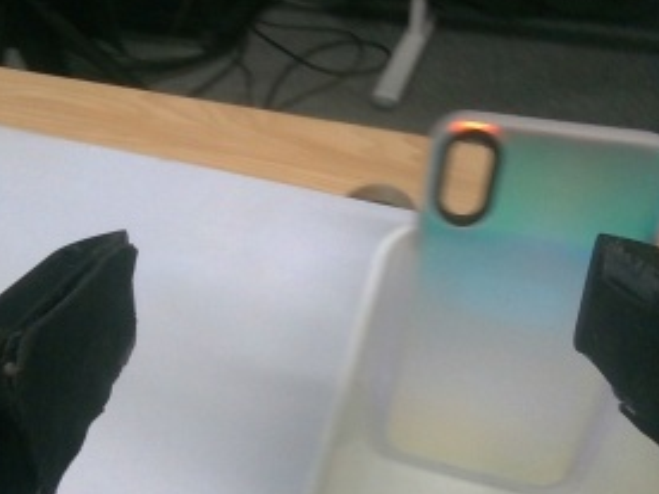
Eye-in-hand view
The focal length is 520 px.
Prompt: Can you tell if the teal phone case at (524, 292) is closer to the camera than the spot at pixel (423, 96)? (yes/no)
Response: Yes

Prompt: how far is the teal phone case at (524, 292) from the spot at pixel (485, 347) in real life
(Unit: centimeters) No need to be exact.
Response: About 3 centimeters

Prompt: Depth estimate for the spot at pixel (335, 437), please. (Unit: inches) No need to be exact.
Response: About 9 inches

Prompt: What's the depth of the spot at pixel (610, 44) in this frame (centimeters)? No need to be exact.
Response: About 160 centimeters

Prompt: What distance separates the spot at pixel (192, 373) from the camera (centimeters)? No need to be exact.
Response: About 26 centimeters

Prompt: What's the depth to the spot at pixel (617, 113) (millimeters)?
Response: About 1397 millimeters

